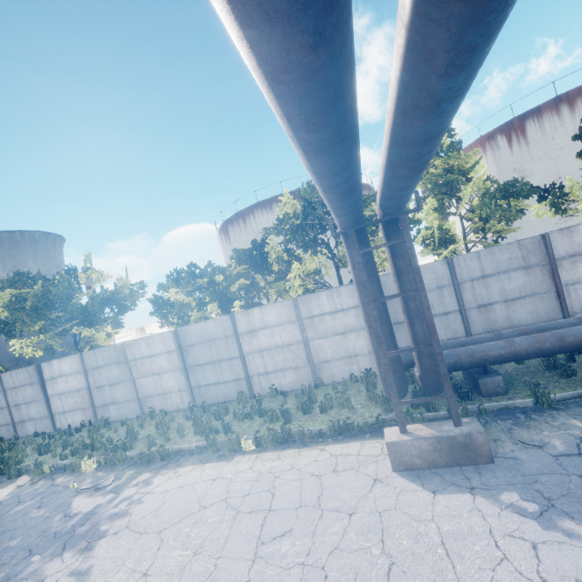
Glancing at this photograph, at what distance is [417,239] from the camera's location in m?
15.1

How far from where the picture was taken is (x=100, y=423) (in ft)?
45.4

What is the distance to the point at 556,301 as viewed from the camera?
9.52 meters

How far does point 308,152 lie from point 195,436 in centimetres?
1027

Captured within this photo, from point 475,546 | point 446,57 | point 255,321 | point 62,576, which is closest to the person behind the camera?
point 446,57

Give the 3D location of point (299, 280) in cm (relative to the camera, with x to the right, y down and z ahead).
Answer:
(42, -51, 1406)

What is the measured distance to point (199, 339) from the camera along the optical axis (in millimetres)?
13023

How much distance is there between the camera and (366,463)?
6.12 meters

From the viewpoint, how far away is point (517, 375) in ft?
27.3

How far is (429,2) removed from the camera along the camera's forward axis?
4.42 feet

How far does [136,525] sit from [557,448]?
823 cm

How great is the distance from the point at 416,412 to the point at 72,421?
664 inches

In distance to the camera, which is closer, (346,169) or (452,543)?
(346,169)

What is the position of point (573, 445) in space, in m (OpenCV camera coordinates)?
(4.98, 2.72, 5.13)

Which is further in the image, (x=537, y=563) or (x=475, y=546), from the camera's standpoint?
(x=475, y=546)

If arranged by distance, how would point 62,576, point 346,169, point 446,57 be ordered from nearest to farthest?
point 446,57 < point 346,169 < point 62,576

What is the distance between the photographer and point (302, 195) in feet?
43.2

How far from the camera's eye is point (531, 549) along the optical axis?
360cm

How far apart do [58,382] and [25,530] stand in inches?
403

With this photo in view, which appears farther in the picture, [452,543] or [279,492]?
[279,492]

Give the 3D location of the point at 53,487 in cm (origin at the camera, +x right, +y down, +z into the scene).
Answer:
(-721, 597, 882)

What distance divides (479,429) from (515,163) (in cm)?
8550

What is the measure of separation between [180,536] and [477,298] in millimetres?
10625
